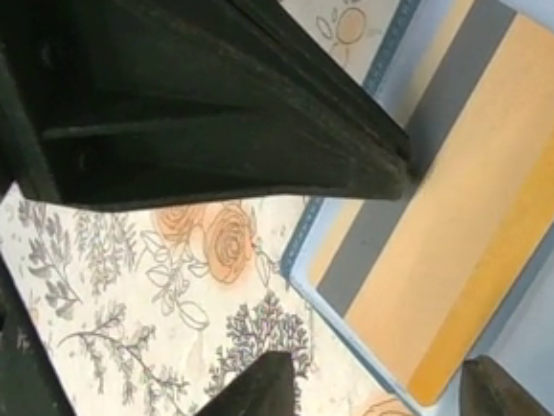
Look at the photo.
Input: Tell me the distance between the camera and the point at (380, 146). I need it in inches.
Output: 7 inches
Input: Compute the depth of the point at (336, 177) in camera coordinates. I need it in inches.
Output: 8 inches
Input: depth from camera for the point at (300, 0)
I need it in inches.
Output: 11 inches
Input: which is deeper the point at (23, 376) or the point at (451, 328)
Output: the point at (23, 376)
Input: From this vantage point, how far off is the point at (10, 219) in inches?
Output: 18 inches
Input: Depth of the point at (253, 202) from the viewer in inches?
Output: 11 inches
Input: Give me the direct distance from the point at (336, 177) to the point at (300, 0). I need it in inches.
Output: 4 inches
